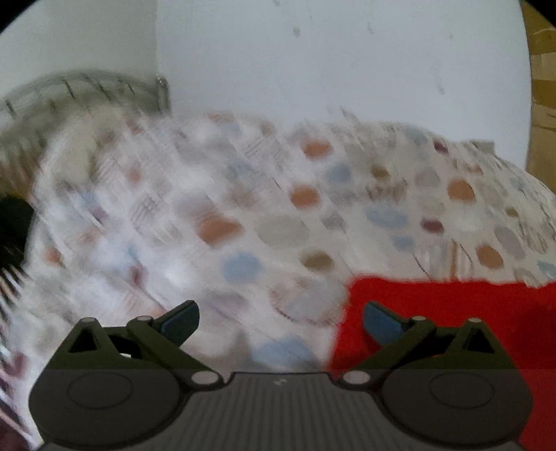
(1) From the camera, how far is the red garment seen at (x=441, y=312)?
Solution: The distance from the camera to the red garment seen at (x=441, y=312) comes out to 0.193 meters.
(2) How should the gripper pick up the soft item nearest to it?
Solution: Pinch a raised fold and lift slowly
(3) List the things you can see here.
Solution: gripper fingers, red cloth, patterned white fabric, pale wall
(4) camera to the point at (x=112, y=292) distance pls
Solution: The point at (x=112, y=292) lies at roughly 0.299 meters from the camera.
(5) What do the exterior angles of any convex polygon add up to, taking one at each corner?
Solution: They always add up to 360 degrees.
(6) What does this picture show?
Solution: A dark two-fingered gripper is in front of a bunched-up red cloth, with a white patterned fabric and a pale wall behind it.
